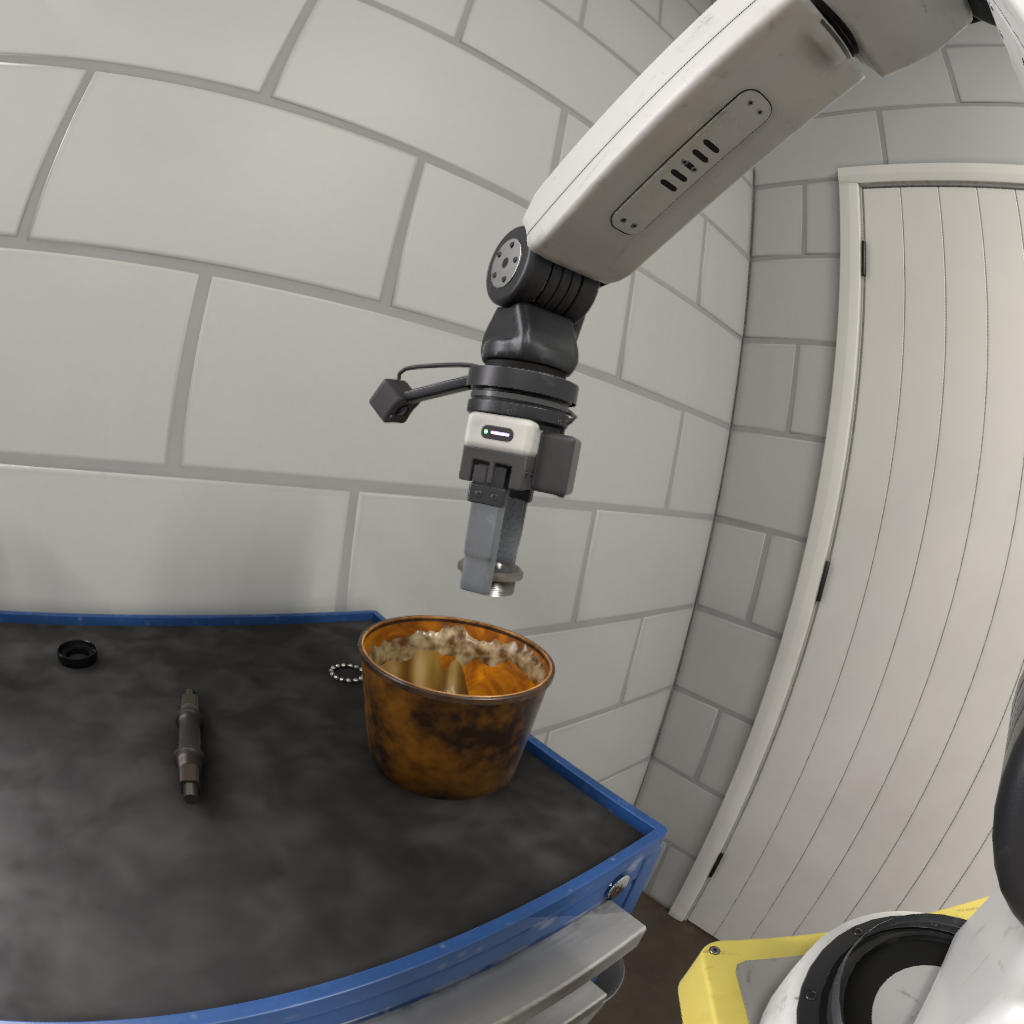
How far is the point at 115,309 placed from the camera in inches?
15.53

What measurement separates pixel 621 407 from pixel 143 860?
35.40 inches

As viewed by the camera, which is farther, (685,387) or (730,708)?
(730,708)

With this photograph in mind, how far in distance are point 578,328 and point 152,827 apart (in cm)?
42.0

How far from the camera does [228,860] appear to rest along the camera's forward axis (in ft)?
0.693

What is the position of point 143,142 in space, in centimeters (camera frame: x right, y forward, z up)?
(-39.7, 35.3, 39.9)

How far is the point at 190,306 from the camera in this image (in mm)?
447

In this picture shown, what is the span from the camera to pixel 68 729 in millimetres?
256

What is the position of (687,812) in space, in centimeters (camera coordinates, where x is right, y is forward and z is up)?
(46.9, 116.5, -80.4)

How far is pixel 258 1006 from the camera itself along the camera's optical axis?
124 mm

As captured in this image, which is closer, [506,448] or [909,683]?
[506,448]

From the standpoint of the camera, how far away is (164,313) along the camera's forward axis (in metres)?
0.431

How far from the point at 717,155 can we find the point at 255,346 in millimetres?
492

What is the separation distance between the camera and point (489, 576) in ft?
0.982

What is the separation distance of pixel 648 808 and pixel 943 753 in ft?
2.683

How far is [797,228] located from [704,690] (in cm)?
118.0

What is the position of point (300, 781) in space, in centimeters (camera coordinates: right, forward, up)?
(-14.5, 30.1, -18.5)

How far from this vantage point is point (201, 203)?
419 mm

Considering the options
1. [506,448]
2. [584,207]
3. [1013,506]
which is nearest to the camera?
[584,207]

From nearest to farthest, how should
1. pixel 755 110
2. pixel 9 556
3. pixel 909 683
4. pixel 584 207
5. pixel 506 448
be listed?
pixel 755 110, pixel 584 207, pixel 506 448, pixel 9 556, pixel 909 683

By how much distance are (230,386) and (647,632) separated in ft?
3.129

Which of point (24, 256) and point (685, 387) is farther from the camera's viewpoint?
point (685, 387)

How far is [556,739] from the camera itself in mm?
983
